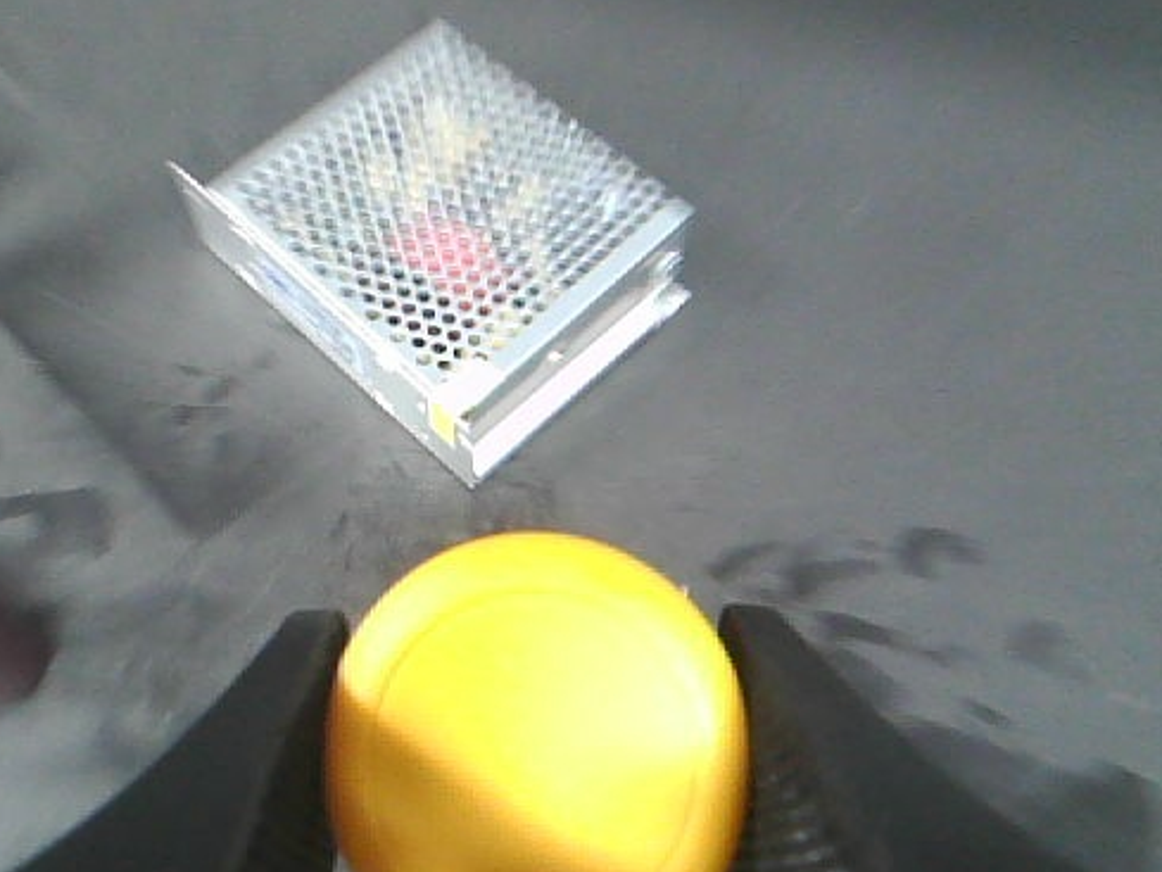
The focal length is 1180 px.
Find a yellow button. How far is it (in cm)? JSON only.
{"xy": [540, 744], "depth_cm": 9.4}
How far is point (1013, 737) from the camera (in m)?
0.34
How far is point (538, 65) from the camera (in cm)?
51.2
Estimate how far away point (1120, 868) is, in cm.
32.4
